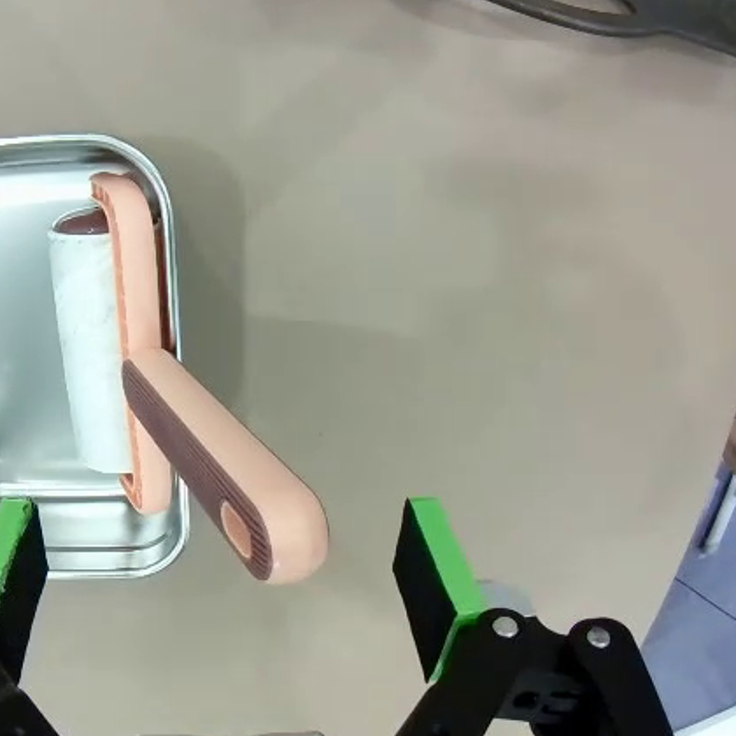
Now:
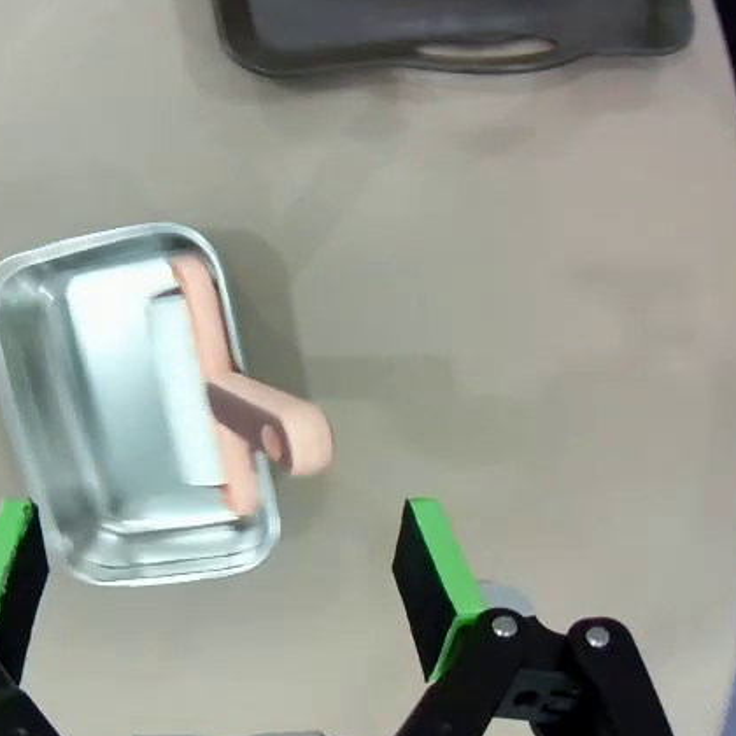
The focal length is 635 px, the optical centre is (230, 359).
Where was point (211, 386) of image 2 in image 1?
[130, 367]
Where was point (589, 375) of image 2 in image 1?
[562, 384]
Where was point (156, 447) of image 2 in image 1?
[44, 399]
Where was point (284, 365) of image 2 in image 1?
[222, 321]
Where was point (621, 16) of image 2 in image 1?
[701, 2]
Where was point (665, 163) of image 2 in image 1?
[697, 173]
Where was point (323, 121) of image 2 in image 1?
[327, 23]
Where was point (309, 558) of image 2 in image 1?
[211, 539]
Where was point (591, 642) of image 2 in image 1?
on the gripper
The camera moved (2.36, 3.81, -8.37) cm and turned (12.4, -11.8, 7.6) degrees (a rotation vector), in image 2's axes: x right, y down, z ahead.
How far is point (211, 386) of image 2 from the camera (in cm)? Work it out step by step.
Match in image 1: (130, 367)
Lens distortion: small
Without the rotation = (130, 367) rotated by (-12.4, 11.8, -7.6) degrees = (272, 511)
Shift in y = 511 − 386 = 125 px
Pixels from centre = 511 − 359 = 152 px
Depth = (focal length × move down − pixels from centre × move ahead) / shift = (635 × 3.81 − 152 × (-8.37)) / 125 = (2419.35 − (-1272.24)) / 125 = 3691.59 / 125 = 29.5 cm
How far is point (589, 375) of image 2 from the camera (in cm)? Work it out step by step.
Match in image 1: (562, 384)
Lens distortion: too large to triangulate
Estimated depth ≈ 34.4 cm
